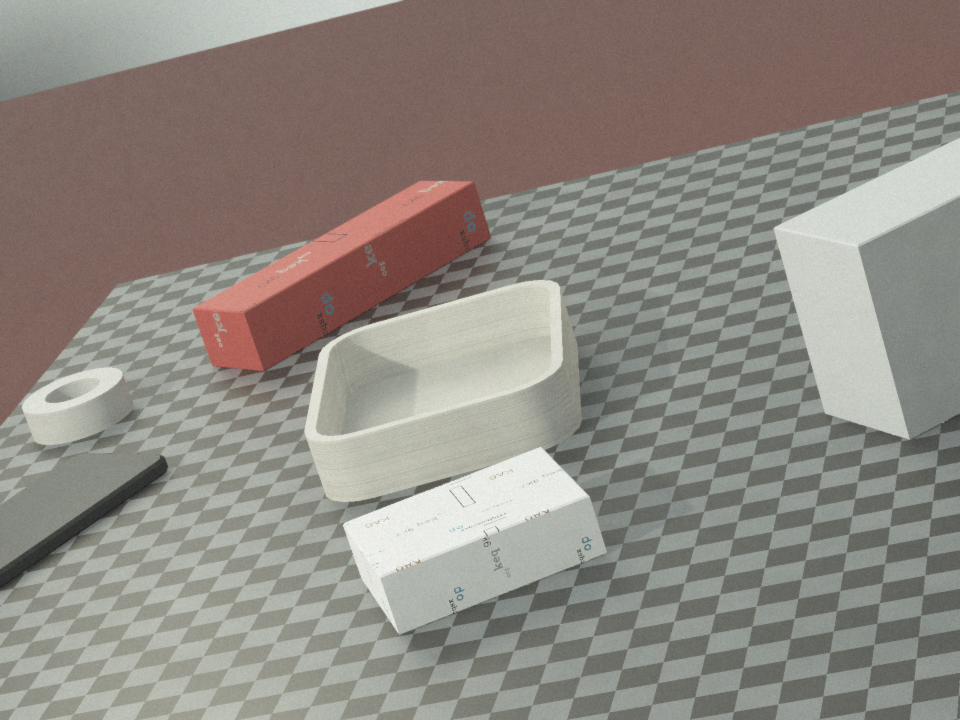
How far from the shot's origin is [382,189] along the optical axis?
4920 millimetres

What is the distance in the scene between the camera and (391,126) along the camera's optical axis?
529.7cm

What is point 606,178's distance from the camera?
1.761 meters

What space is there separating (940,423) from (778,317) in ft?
0.645

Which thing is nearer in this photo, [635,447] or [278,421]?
[635,447]

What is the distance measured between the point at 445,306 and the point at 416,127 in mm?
3741

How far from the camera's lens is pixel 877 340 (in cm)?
124.9

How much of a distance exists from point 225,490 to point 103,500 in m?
0.065

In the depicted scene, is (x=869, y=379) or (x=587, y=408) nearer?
(x=869, y=379)

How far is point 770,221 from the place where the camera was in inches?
62.74

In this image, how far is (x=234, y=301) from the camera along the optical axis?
1.622 metres

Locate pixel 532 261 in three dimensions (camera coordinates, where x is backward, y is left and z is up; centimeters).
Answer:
(-165.3, -3.0, 5.6)

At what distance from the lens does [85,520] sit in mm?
1461

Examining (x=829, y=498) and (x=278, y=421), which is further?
(x=278, y=421)

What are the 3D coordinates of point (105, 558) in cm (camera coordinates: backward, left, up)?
(-141.7, 18.1, -9.6)

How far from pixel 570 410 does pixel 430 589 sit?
7.31 inches

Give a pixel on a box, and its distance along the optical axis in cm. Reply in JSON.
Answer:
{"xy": [341, 275], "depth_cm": 164.3}

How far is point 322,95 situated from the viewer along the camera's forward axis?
223.61 inches
